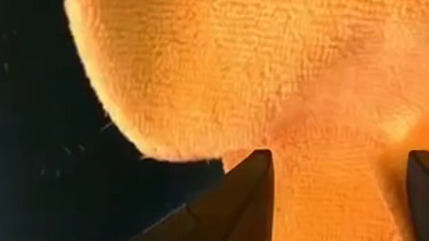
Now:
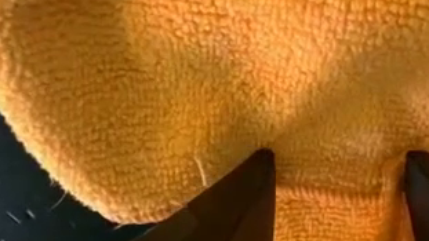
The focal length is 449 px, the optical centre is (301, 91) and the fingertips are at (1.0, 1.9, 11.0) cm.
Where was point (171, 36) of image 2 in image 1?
[209, 8]
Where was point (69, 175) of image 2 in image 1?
[115, 109]
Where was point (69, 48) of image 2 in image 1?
[134, 16]
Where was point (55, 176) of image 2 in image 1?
[106, 108]
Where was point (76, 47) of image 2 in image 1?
[139, 16]
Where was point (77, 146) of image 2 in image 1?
[124, 89]
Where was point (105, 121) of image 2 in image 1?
[146, 76]
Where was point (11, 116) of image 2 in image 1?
[85, 57]
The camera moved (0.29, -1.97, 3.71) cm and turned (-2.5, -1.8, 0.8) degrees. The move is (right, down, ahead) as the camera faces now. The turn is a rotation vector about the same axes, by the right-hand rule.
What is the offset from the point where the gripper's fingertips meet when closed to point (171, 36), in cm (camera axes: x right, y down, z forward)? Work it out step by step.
In image 1: (209, 8)
Lens distortion: small
With the camera's turn undone = (209, 8) rotated by (2.5, 1.8, -0.8) degrees = (222, -11)
Disparity in x = 222 - 171 = 51 px
Pixels from centre = 222 - 301 = -79 px
Depth = (focal length · move right - pixels from centre · move ahead) / disparity = (449 · 0.29 - (-79) · 3.71) / 51 = (130.21 - (-293.09)) / 51 = 423.3 / 51 = 8.3 cm
Right of the camera = (x - centre x) · depth / focal length = (171 - 301) · 8.3 / 449 = -2.4 cm
Down from the camera = (y - centre y) · depth / focal length = (36 - 91) · 8.3 / 449 = -1.0 cm
From the fingertips = (right, down, depth) - fingertips = (-2.4, -1.0, 8.3) - (1.0, 1.9, 11.0) = (-3.4, -2.9, -2.7) cm
Between the fingers? no
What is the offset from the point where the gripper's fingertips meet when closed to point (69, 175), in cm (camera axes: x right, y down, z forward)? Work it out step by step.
In image 1: (115, 109)
Lens distortion: small
With the camera's turn undone = (115, 109) rotated by (2.5, 1.8, -0.8) degrees = (132, 92)
Disparity in y = 92 - 175 = -83 px
Pixels from centre = 92 - 91 = 1 px
Depth = (focal length · move down - pixels from centre · move ahead) / disparity = (449 · (-1.97) - 1 · 3.71) / (-83) = (-884.53 - 3.71) / (-83) = -888.24 / (-83) = 10.7 cm
Right of the camera = (x - centre x) · depth / focal length = (69 - 301) · 10.7 / 449 = -5.5 cm
Down from the camera = (y - centre y) · depth / focal length = (175 - 91) · 10.7 / 449 = 2.0 cm
From the fingertips = (right, down, depth) - fingertips = (-5.5, 2.0, 10.7) - (1.0, 1.9, 11.0) = (-6.5, 0.1, -0.3) cm
Between the fingers? no
